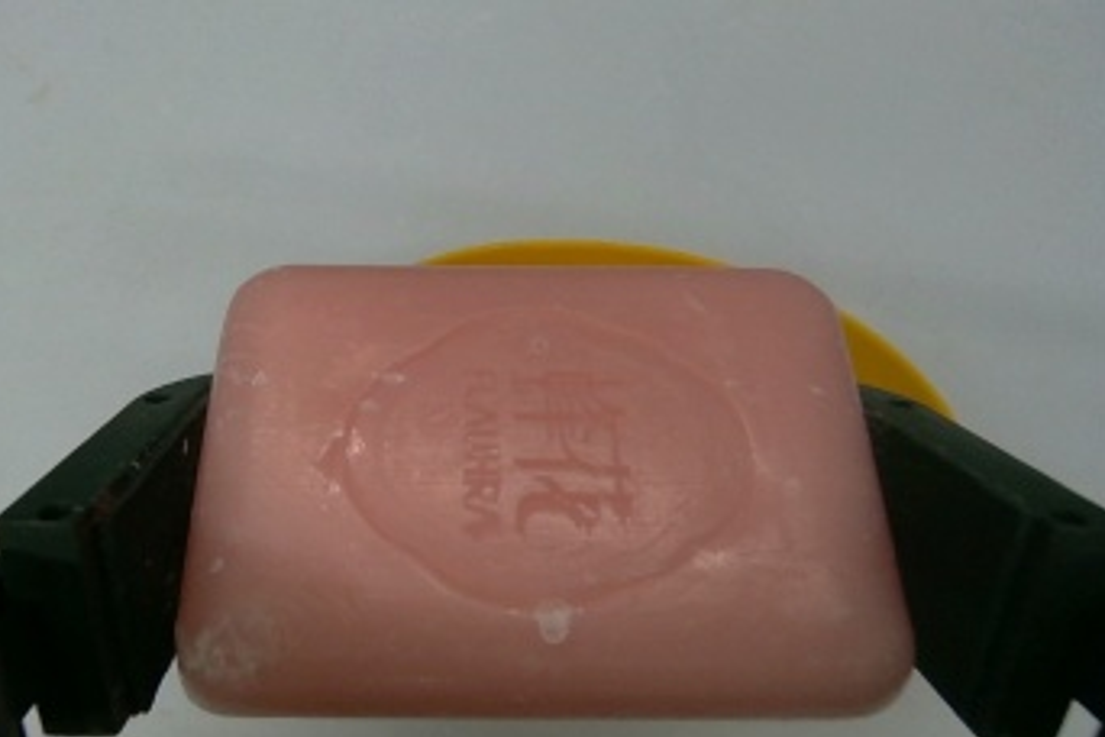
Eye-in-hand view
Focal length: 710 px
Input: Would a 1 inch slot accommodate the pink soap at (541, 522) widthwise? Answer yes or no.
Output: no
